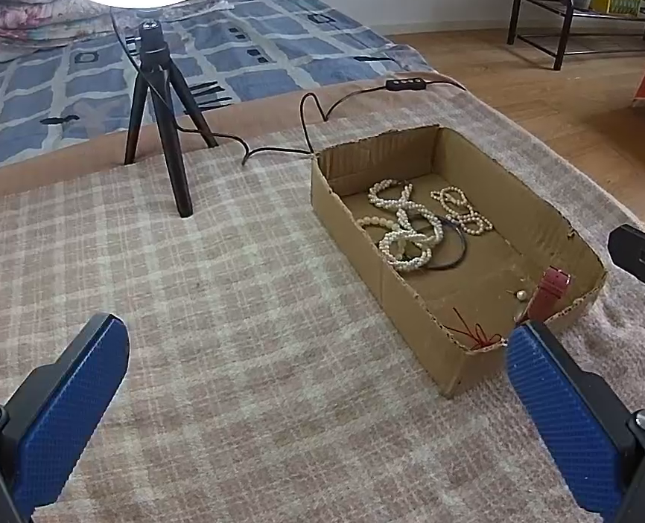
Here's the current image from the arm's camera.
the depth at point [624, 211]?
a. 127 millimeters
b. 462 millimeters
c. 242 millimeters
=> b
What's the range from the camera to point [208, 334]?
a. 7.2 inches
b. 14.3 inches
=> b
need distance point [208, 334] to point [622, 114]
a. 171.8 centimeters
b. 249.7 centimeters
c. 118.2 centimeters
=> a
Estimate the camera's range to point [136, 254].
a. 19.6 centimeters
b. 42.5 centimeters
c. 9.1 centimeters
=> b
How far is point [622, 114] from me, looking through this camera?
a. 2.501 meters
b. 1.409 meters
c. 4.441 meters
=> b
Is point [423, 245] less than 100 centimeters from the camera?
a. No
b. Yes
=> b
